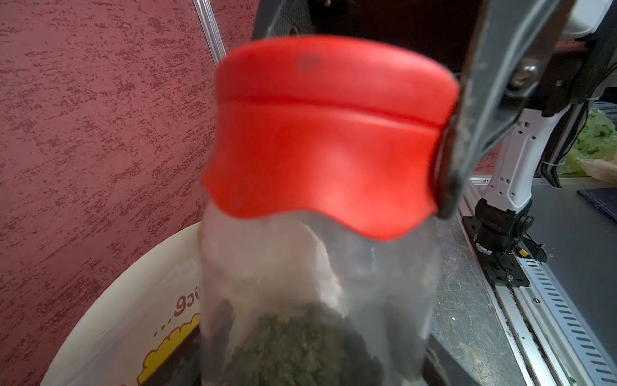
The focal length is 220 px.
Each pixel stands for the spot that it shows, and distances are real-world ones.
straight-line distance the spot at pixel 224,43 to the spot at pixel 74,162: 55.7 centimeters.
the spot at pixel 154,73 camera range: 52.6 centimeters.
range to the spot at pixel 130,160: 47.2 centimeters.
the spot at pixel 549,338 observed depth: 38.1 centimeters.
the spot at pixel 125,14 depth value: 46.3 centimeters.
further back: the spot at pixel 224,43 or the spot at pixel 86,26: The spot at pixel 224,43.
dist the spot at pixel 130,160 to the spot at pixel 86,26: 23.5 centimeters.
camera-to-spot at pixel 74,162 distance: 38.1 centimeters.
